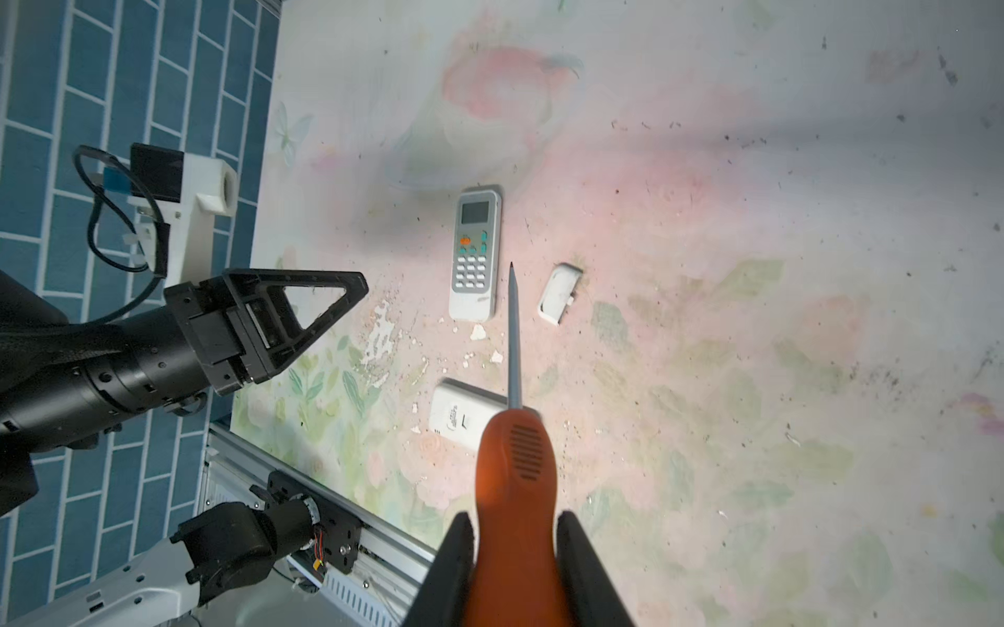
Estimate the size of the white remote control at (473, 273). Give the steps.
True size ≈ 13.8 cm
Edge pixels: (470, 320), (479, 189)
Size in the image = √((479 − 470)² + (320 − 189)²) = 131 px
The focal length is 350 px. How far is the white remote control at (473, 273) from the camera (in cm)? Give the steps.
Depth = focal length × true size ÷ size in the image = 350 × 13.8 ÷ 131 = 36.9 cm
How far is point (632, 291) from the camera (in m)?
0.332
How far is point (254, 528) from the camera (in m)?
0.425
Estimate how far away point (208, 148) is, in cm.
59.6
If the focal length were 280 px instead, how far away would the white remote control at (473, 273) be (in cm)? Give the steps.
Depth = focal length × true size ÷ size in the image = 280 × 13.8 ÷ 131 = 29.5 cm
